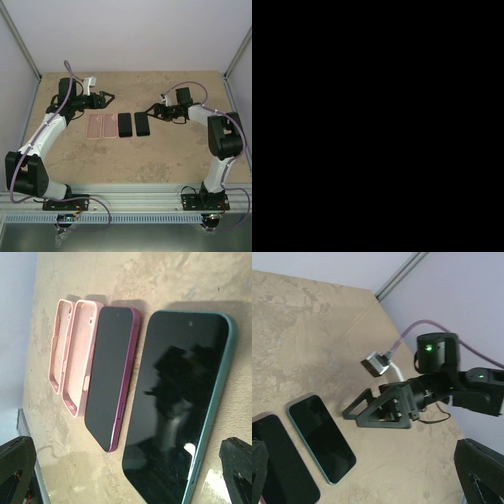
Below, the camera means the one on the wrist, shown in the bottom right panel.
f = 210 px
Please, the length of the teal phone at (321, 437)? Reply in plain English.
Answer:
I'd say 5.6 inches.
